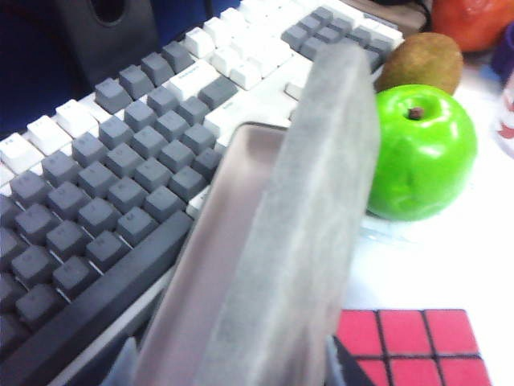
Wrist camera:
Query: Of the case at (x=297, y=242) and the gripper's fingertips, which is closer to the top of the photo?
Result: the case at (x=297, y=242)
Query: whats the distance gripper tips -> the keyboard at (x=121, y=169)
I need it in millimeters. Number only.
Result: 144
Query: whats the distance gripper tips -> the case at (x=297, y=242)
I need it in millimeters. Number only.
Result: 31
